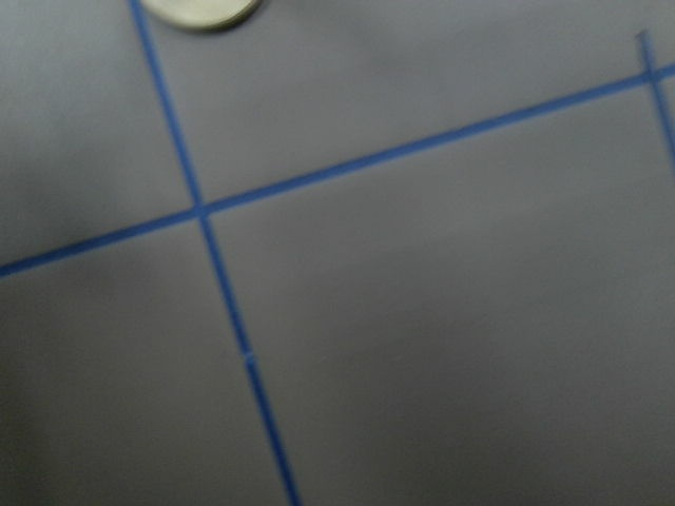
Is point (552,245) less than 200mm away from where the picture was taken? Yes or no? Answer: no
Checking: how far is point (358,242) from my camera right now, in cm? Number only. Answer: 42.1
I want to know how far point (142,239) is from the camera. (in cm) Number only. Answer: 42.7
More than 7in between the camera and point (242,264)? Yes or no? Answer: yes
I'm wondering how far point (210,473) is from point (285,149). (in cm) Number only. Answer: 29.2
